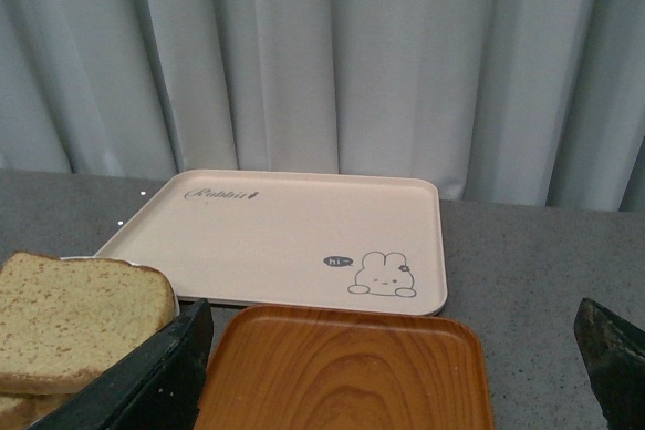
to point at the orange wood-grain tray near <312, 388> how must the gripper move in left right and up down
38 millimeters left, then 228 millimeters down.
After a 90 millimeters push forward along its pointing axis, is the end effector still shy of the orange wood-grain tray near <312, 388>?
Yes.
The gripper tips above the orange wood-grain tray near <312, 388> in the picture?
Yes.
